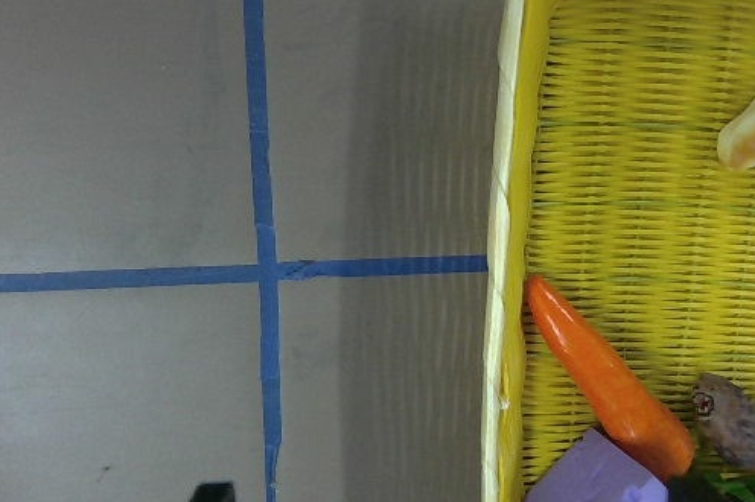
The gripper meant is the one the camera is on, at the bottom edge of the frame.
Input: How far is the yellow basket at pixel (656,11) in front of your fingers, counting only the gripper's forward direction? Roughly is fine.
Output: 238 mm.
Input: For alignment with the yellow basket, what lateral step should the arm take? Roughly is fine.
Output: Right 127 mm.
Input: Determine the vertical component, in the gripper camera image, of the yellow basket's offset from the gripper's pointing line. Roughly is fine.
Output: Up 158 mm.
